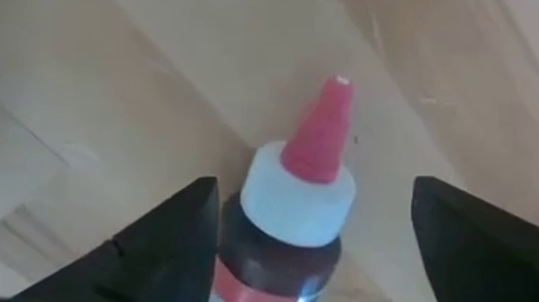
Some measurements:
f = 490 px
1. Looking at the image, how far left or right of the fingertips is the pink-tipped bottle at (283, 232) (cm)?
0.7 left
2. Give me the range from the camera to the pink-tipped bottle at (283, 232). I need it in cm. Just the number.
11.9
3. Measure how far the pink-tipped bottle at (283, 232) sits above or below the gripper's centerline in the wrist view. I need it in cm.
1.4 down
